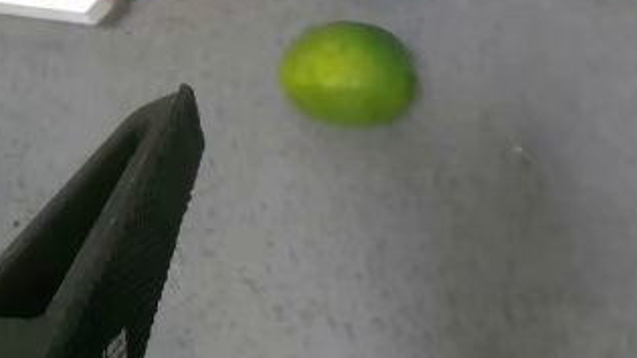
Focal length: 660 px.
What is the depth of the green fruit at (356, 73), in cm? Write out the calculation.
Physical span ~ 8.2 cm
Edge pixels: (280, 73), (413, 73)
Span in pixels = 413 - 280 = 133 px
Depth = focal length * physical span / span in pixels = 660 * 8.2 / 133 = 40.7 cm
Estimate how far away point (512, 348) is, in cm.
38.2
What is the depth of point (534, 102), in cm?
43.8
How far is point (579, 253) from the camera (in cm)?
40.1
